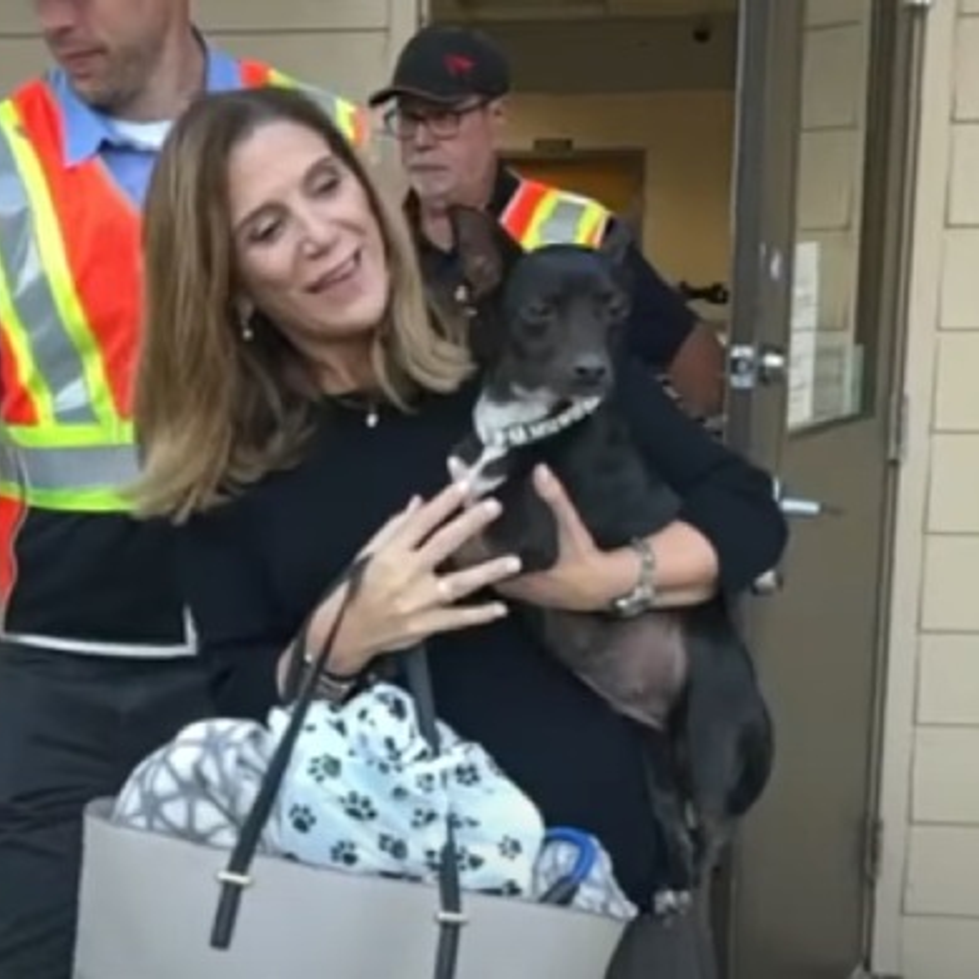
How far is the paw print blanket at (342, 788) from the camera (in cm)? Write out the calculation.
Opposite edges: (112, 820), (637, 909)
True size ~ 39.3 cm
Size in pixels = sqrt((637 - 112)**2 + (909 - 820)**2) = 532 px
Focal length ~ 1710 px
Distance = focal length * true size / size in pixels = 1710 * 39.3 / 532 = 126.3 cm
